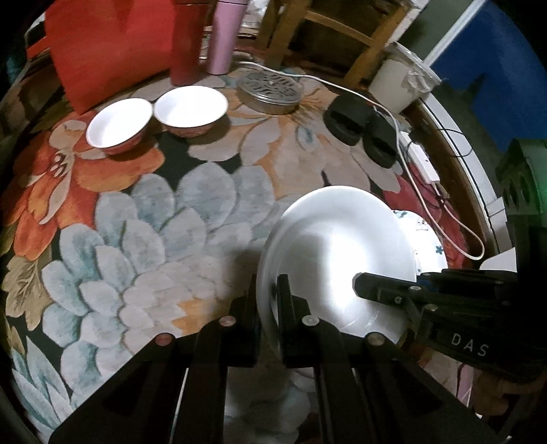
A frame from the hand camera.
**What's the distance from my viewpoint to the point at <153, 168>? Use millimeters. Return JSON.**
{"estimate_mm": 260}

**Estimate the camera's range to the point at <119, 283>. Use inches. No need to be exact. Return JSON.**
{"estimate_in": 8}

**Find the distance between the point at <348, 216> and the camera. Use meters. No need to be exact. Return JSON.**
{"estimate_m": 0.13}

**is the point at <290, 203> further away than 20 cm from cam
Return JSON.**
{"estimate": true}

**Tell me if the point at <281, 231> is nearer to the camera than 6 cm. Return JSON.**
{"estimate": false}

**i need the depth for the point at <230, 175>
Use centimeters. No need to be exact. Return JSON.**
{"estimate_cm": 29}

